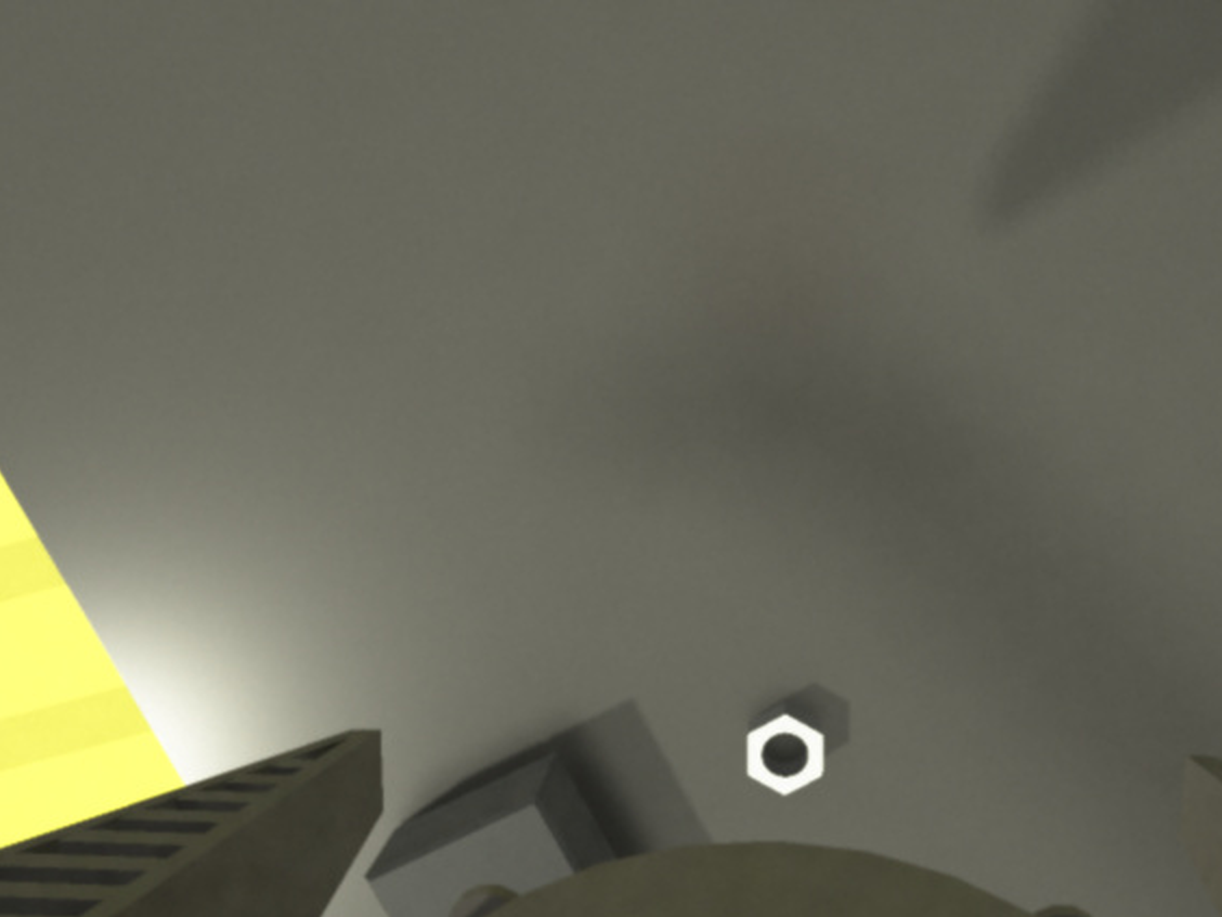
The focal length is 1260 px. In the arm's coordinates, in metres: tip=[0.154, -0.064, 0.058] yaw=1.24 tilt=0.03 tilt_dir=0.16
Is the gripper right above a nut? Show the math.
Nut: pixel (789, 770)
Where the gripper would land: (775, 546)
Gap right in the picture ≈ 0.005 m
Gap up in the picture ≈ -0.050 m
Picture right, in the arm's axes = (cos(yaw), sin(yaw)) = (cos(1.24), sin(1.24)) = (0.325, 0.946)
Picture up, in the arm's axes = (-sin(yaw), cos(yaw)) = (-0.946, 0.325)
Move = gap right · picture right + gap up · picture up = 0.005 · (0.325, 0.946) + (-0.050) · (-0.946, 0.325) = (0.049, -0.012) m
Target = tip + move = (0.154, -0.064) + (0.049, -0.012) = (0.203, -0.076) m
Length of the move = √(0.049² + (-0.012)²) = 0.050 m
Lined up (within 0.02 m)? 0.050 ≥ 0.02, so no
